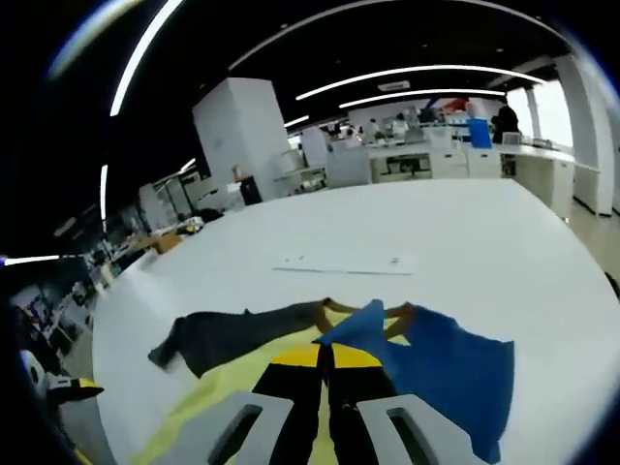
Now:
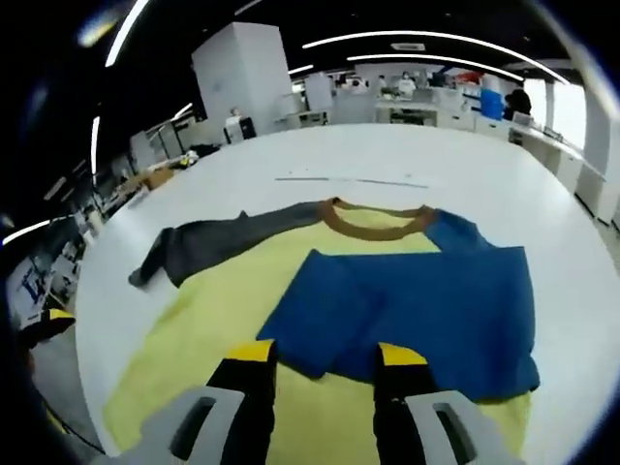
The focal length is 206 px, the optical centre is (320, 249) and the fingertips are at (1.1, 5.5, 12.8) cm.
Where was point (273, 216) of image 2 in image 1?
[273, 316]
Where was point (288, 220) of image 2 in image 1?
[286, 322]
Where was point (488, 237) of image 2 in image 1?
[467, 327]
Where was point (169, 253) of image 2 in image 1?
[184, 344]
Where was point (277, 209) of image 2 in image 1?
[276, 309]
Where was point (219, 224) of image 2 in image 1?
[227, 319]
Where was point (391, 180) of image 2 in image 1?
[380, 270]
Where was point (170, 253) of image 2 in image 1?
[185, 344]
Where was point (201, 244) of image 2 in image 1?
[214, 339]
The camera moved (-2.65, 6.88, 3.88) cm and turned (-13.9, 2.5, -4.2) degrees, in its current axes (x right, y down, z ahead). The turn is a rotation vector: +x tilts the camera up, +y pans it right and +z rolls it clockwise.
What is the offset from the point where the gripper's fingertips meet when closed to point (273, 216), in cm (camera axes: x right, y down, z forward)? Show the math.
Match in image 1: (273, 316)
Lens distortion: too large to triangulate
Estimated depth ≈ 27.3 cm
Right of the camera ≈ -6.4 cm
Down from the camera ≈ -4.5 cm
From the fingertips = (right, down, depth) − fingertips = (-6.4, -4.5, 27.3) − (1.1, 5.5, 12.8) = (-7.5, -10.0, 14.5) cm
Between the fingers? no
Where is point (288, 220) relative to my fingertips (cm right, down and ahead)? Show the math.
Match in image 1: (286, 322)
Lens distortion: too large to triangulate
Estimated depth ≈ 25.6 cm
Right of the camera ≈ -4.1 cm
Down from the camera ≈ -3.7 cm
From the fingertips = (right, down, depth) − fingertips = (-4.1, -3.7, 25.6) − (1.1, 5.5, 12.8) = (-5.2, -9.2, 12.8) cm
Between the fingers? no
